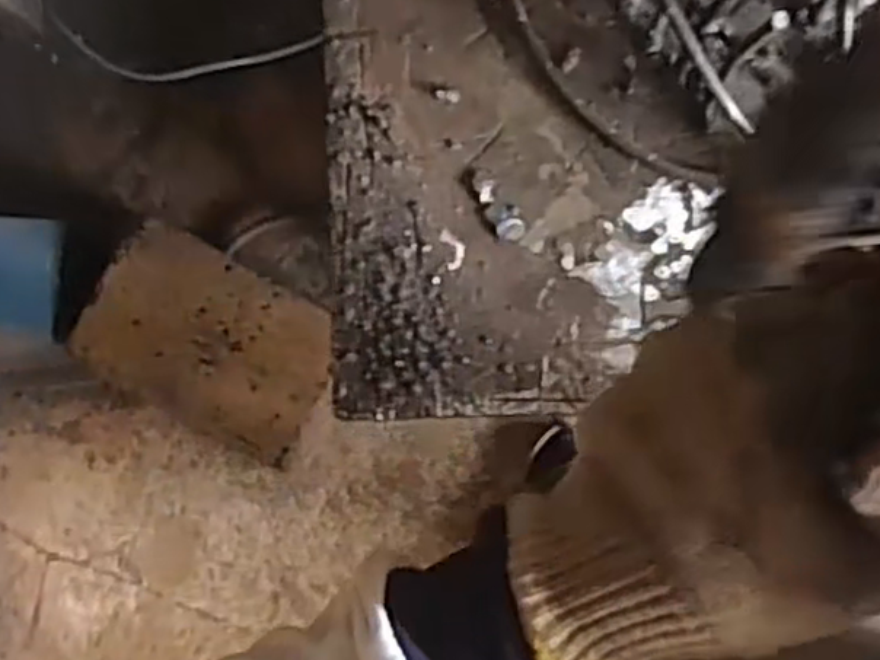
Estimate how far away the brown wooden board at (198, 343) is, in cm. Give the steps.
Edge pixels: (97, 279), (324, 405)
True span ≈ 31.5 cm
Span in the image = √((324 − 97)² + (405 − 279)²) = 260 px
Focal length ≈ 1010 px
Depth = focal length × true span / span in the image = 1010 × 31.5 / 260 = 122.4 cm
